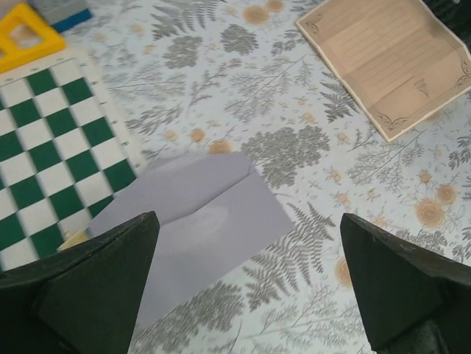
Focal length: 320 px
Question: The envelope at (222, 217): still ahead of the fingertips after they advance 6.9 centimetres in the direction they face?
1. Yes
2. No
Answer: 1

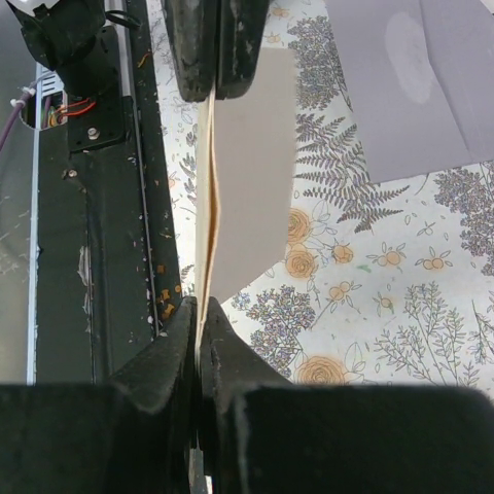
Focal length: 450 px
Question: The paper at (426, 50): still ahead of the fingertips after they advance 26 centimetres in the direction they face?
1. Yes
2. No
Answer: 1

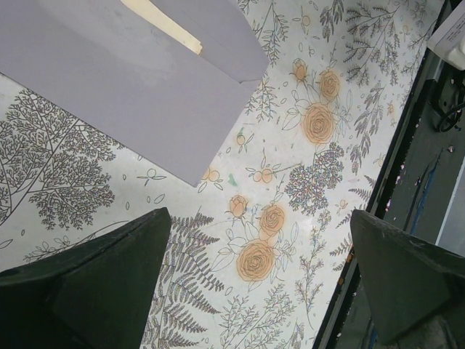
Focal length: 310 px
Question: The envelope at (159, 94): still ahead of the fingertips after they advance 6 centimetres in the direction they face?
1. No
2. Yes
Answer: 2

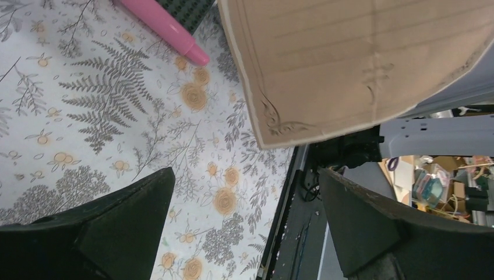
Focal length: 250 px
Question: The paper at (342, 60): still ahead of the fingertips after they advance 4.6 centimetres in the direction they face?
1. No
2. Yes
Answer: 2

